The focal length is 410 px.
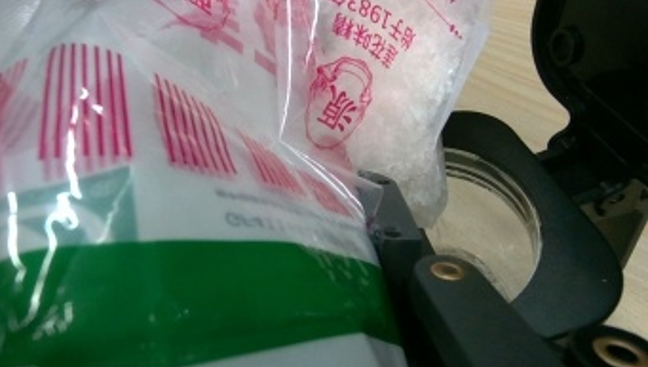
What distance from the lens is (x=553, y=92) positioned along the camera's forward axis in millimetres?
119

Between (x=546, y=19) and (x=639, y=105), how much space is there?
36mm

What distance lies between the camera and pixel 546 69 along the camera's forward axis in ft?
0.39

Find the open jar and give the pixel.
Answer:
(489,217)

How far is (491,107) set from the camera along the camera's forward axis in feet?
0.81

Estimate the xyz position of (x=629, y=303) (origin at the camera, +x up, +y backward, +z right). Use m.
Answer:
(-0.046, -0.161, 0.119)

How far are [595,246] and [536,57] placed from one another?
0.06 metres

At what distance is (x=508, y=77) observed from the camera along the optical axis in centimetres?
25.9

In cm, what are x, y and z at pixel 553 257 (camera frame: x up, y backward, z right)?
(-1.7, -9.6, 5.3)

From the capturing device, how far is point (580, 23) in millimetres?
105

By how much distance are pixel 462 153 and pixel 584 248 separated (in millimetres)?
42

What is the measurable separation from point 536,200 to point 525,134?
5.31 inches

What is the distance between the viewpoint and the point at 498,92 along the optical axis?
25.1 centimetres

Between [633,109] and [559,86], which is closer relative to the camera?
[633,109]

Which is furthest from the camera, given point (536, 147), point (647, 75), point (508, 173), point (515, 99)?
point (515, 99)

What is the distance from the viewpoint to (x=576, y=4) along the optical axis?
0.10 meters

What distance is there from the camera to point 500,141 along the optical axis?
12.3 cm

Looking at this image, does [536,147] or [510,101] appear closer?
[536,147]
